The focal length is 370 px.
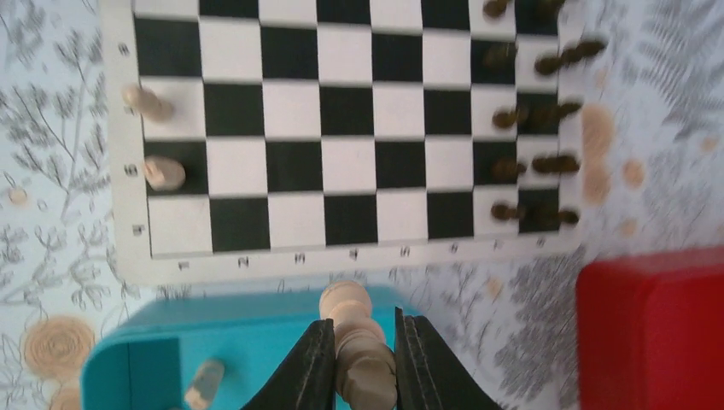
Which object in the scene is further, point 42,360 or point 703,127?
point 703,127

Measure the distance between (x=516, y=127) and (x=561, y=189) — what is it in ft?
0.203

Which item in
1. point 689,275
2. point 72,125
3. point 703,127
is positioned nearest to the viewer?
point 72,125

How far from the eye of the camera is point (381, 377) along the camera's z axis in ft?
0.275

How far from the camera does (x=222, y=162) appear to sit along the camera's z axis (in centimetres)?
23.8

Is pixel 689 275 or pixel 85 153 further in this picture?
pixel 689 275

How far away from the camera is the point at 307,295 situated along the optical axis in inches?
9.54

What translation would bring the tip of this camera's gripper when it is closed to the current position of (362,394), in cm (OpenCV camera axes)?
(-0.2, 0.8, -1.3)

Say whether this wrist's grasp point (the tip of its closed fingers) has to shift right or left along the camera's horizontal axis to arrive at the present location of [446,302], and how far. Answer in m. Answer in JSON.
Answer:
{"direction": "right", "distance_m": 0.061}

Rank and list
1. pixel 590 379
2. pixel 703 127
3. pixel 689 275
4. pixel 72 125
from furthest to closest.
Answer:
pixel 703 127
pixel 590 379
pixel 689 275
pixel 72 125

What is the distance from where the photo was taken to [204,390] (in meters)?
0.209

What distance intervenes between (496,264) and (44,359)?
0.308m

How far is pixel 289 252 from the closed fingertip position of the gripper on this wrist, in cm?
16.2

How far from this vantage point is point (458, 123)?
0.268 m

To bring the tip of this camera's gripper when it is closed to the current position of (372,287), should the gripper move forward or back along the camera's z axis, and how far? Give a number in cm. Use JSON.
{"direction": "forward", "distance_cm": 16.3}

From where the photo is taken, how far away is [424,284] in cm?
27.1

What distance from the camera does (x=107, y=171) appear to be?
22.6 cm

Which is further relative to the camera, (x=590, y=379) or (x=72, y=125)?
(x=590, y=379)

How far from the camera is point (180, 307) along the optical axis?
0.221 meters

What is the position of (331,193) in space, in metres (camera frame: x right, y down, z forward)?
(-0.022, -0.010, 0.253)

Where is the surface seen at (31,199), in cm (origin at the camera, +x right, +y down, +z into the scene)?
(-20.0, -0.5, 21.9)

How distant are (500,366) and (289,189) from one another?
0.213 meters

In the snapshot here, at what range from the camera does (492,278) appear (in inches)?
11.07

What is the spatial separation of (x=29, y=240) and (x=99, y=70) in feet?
0.365

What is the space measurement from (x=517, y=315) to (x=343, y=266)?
0.145 meters

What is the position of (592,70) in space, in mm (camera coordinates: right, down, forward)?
(182, -110, 289)

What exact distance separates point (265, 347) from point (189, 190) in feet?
0.379
